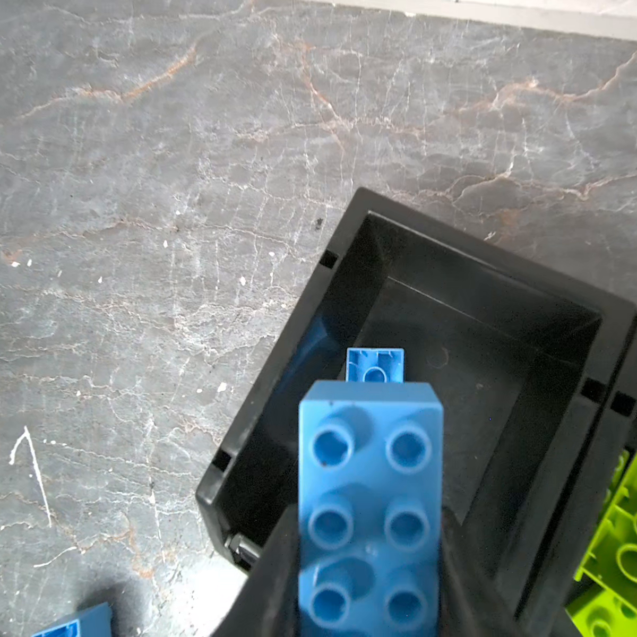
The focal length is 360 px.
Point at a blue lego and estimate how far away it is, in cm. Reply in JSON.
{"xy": [370, 484], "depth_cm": 6.9}
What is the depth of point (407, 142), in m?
0.250
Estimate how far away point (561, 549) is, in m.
0.118
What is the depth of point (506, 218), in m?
0.226
